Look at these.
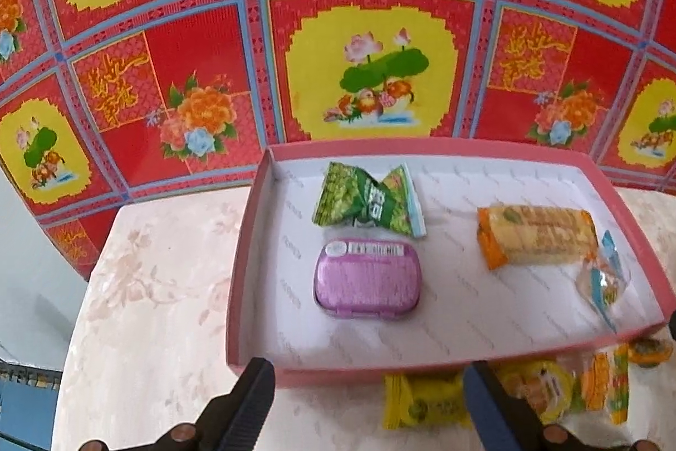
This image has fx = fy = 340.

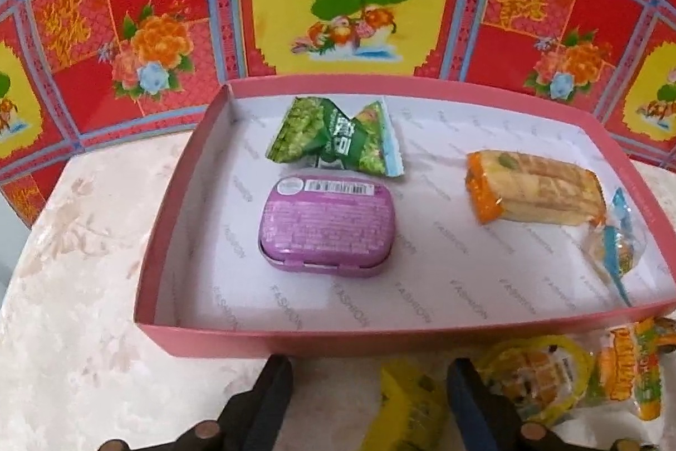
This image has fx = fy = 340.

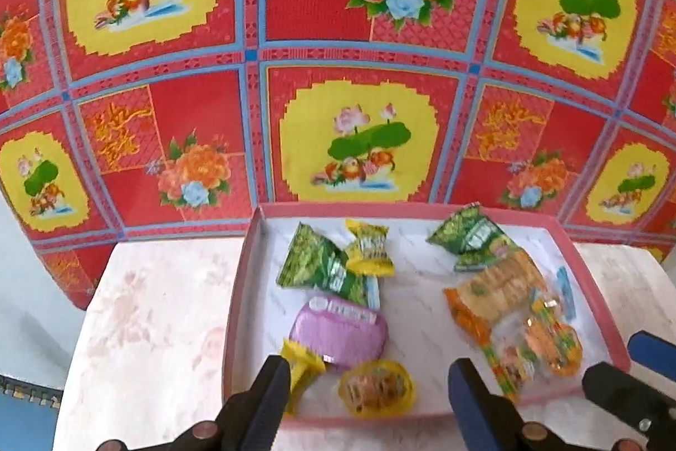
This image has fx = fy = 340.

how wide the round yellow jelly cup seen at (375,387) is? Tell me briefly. About 4.6cm.
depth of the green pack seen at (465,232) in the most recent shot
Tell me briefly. Somewhere near 26.4cm.
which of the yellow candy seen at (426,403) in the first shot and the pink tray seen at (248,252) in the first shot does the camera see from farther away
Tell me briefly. The pink tray is further away.
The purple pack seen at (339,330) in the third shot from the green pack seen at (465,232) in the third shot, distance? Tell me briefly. Straight line: 13.0cm.
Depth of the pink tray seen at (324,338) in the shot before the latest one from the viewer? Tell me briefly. About 10.5cm from the camera.
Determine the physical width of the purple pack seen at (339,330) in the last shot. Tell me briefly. About 6.0cm across.
